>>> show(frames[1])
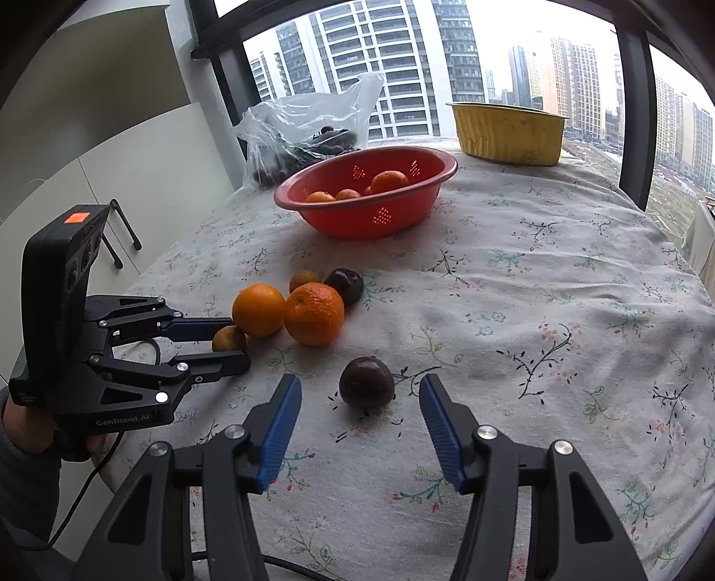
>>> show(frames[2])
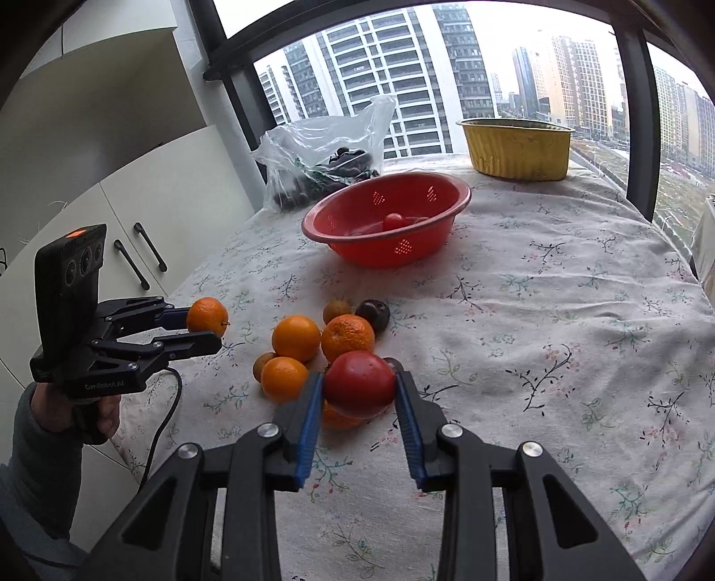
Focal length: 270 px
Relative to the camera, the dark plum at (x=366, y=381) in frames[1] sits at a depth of 13.0 centimeters.
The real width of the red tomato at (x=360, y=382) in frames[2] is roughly 3.1 centimeters.
